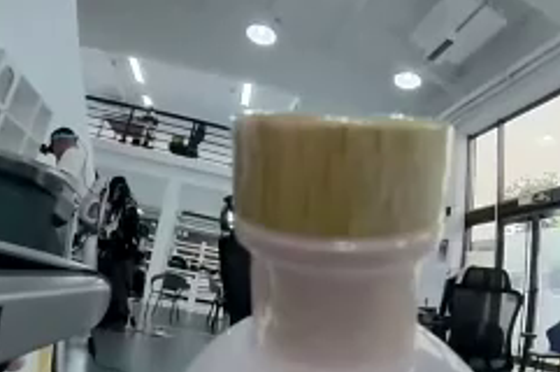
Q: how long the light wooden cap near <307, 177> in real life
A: 4.3cm.
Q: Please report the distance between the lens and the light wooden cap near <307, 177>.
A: 6.3cm.
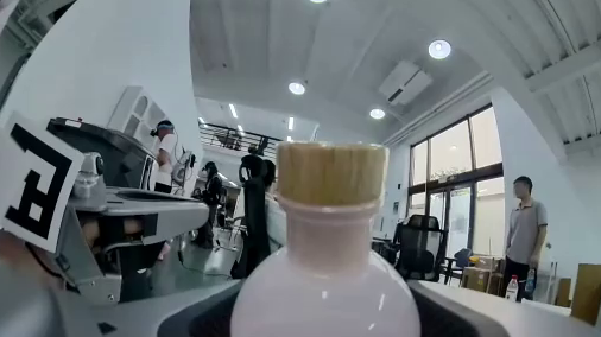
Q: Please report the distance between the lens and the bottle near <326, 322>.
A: 5.8cm.
